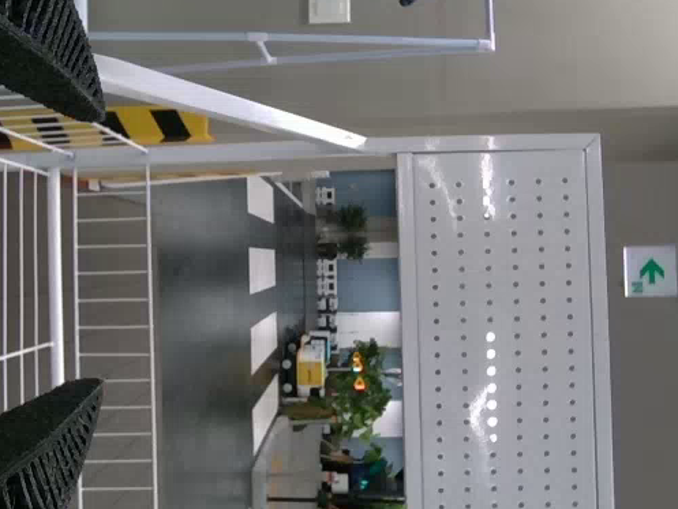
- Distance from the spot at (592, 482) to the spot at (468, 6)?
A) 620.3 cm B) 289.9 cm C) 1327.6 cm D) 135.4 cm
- D
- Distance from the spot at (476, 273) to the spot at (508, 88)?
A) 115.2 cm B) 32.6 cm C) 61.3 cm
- A
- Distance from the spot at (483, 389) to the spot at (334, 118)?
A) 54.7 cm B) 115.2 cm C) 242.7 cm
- B
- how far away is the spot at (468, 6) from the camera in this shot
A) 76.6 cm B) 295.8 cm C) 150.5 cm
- C
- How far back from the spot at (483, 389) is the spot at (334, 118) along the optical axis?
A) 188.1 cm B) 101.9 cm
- B
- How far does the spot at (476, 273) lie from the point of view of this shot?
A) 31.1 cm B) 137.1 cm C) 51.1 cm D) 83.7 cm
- C
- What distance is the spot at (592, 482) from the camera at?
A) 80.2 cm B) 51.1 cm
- B
